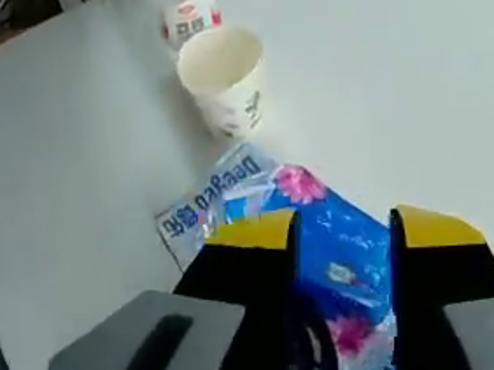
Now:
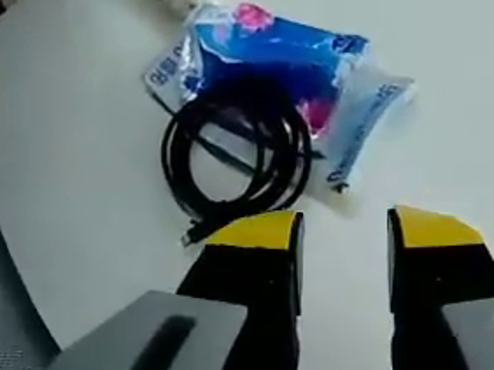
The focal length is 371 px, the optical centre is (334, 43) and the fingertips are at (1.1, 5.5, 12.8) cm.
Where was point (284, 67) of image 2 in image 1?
[325, 290]
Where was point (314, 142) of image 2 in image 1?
[341, 362]
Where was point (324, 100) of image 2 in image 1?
[363, 322]
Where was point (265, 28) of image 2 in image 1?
[311, 202]
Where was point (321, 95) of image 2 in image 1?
[360, 316]
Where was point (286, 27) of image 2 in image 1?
[338, 208]
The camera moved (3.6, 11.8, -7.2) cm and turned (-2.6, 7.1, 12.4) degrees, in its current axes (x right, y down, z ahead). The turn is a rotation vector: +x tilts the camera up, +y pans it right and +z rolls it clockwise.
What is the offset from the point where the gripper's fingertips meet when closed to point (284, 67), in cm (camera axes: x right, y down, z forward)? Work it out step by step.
Same point in image 1: (325, 290)
Lens distortion: too large to triangulate
Depth ≈ 25.7 cm
Right of the camera = (x − centre x) × depth ÷ focal length = (284 − 334) × 25.7 ÷ 371 = -3.5 cm
Down from the camera = (y − centre y) × depth ÷ focal length = (67 − 43) × 25.7 ÷ 371 = 1.7 cm
Offset = (right, down, depth) − fingertips = (-3.5, 1.7, 25.7) − (1.1, 5.5, 12.8) = (-4.6, -3.8, 12.9) cm
Between the fingers? no
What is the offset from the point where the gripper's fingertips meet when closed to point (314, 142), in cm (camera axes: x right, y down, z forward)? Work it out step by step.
Same point in image 1: (341, 362)
Lens distortion: too large to triangulate
Depth ≈ 24.4 cm
Right of the camera ≈ -1.3 cm
Down from the camera ≈ 6.8 cm
Offset = (right, down, depth) − fingertips = (-1.3, 6.8, 24.4) − (1.1, 5.5, 12.8) = (-2.4, 1.3, 11.6) cm
Between the fingers? no
